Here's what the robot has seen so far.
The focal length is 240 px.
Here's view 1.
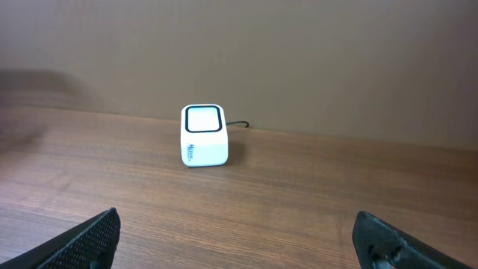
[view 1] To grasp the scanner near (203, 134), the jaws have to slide left.
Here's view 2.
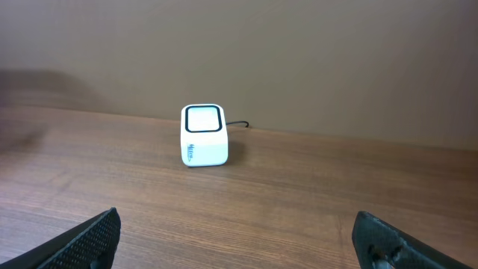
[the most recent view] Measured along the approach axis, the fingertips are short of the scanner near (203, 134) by 35.0cm.
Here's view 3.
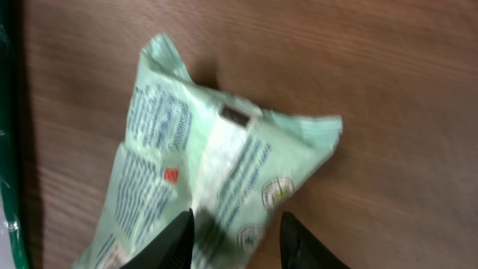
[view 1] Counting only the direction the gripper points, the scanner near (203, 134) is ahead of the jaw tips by 35.0cm.
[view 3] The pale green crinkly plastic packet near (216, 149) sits 3.0cm from the gripper's fingertips.
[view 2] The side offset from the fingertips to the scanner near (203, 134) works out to 6.6cm left.
